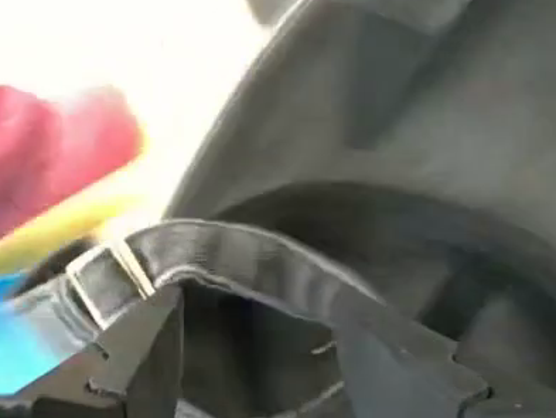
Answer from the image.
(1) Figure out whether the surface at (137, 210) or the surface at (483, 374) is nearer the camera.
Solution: the surface at (483, 374)
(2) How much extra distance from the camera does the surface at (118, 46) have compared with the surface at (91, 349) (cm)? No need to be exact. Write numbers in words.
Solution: forty centimetres
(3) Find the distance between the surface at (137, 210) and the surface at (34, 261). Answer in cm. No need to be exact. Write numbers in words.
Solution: eleven centimetres
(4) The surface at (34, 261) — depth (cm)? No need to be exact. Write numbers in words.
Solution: forty-one centimetres
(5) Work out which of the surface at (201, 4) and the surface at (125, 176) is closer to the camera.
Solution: the surface at (125, 176)
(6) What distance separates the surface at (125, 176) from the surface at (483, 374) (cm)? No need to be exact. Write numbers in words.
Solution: thirty-six centimetres
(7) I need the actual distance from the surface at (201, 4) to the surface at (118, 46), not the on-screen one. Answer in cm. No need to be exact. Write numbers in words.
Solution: ten centimetres
